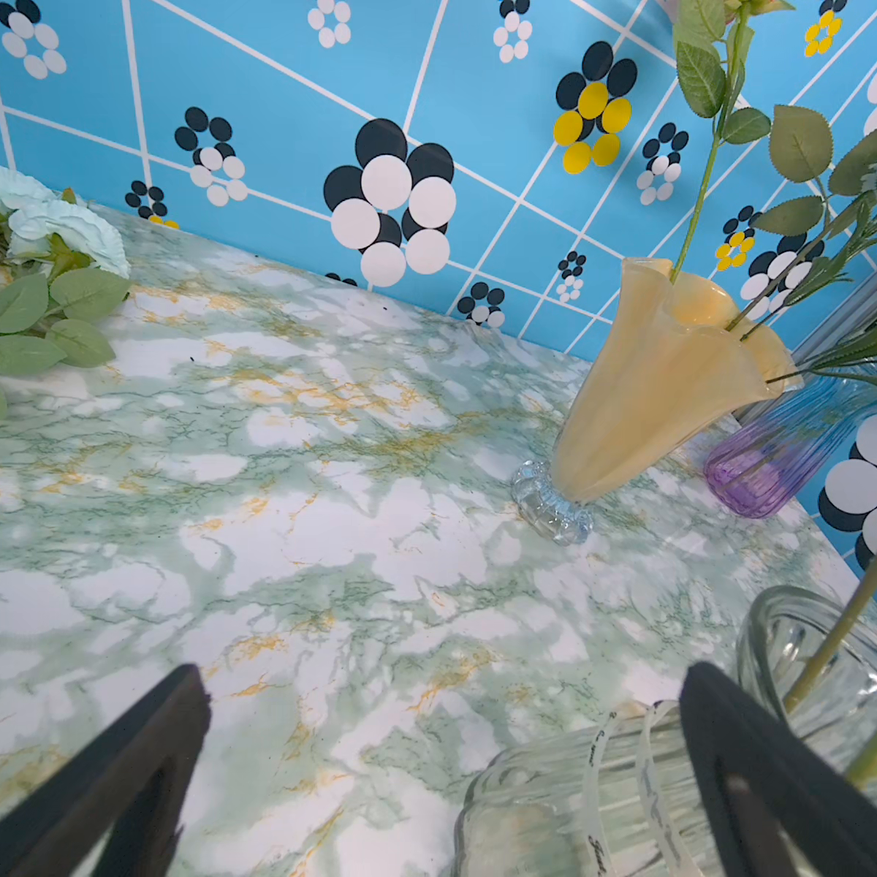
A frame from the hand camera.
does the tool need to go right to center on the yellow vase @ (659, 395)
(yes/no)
yes
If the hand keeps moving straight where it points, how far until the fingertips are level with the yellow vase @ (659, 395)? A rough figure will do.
26 cm
